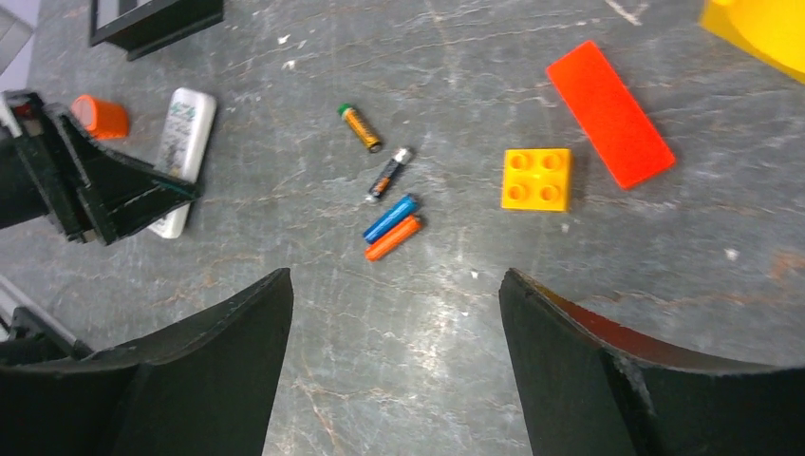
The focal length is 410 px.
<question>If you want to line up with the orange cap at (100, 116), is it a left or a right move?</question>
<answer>left</answer>
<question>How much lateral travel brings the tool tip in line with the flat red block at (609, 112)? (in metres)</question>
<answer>Best guess: 0.105 m right.</answer>
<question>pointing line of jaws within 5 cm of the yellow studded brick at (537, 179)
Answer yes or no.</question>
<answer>No</answer>
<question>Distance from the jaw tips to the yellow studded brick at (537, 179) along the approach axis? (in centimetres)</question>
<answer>About 7.1 cm, forward only.</answer>
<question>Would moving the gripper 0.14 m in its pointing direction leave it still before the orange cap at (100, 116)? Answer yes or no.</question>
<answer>Yes</answer>
